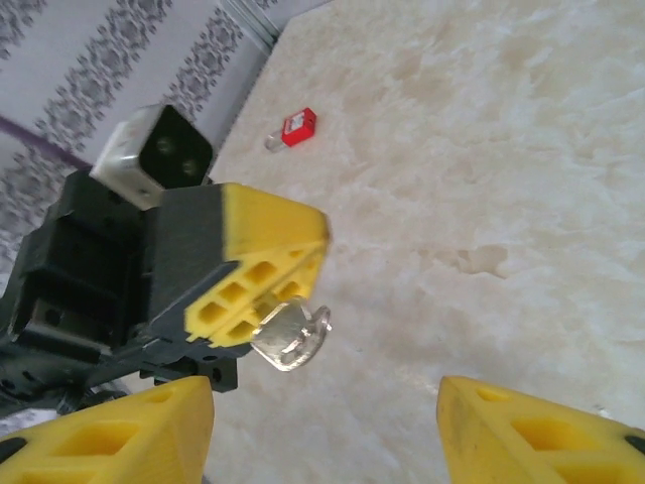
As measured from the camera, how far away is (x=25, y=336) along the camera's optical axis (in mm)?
124

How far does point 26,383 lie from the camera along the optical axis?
0.527ft

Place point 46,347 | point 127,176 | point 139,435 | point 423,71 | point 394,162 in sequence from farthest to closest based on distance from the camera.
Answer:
point 423,71
point 394,162
point 127,176
point 46,347
point 139,435

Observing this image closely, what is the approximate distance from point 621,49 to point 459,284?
0.23 meters

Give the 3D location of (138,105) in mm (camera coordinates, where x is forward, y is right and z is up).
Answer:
(678, -317, 243)

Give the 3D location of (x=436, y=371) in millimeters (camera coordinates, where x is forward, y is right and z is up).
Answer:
(298, 86, -94)

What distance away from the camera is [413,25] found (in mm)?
504

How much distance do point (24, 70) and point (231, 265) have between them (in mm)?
646

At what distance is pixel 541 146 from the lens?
32.2 cm

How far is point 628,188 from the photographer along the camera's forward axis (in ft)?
0.88

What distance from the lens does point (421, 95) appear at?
438 millimetres

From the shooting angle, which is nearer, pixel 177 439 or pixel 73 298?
pixel 177 439

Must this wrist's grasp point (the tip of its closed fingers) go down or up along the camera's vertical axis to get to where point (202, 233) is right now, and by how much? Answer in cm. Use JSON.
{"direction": "up", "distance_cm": 4.0}

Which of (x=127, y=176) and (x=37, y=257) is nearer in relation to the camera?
(x=37, y=257)

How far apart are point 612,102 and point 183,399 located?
0.36m

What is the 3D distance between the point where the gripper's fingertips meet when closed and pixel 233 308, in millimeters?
61

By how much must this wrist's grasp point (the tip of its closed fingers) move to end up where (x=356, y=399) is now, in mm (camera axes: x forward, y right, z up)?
(236, 27, -92)

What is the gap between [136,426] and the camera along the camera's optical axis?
69mm

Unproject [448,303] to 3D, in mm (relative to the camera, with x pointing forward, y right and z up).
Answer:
(315, 100, -45)

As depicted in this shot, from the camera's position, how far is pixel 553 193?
300 mm

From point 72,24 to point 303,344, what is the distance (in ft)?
2.30

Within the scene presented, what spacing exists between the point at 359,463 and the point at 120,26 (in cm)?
72.2

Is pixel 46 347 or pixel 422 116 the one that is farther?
pixel 422 116

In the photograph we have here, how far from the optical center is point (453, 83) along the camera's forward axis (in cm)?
41.6

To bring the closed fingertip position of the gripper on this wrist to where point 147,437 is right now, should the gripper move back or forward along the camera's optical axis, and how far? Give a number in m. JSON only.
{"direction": "back", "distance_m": 0.030}

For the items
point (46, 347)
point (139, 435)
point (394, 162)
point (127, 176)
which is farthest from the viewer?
point (394, 162)

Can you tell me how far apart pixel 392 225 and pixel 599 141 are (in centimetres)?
17.7
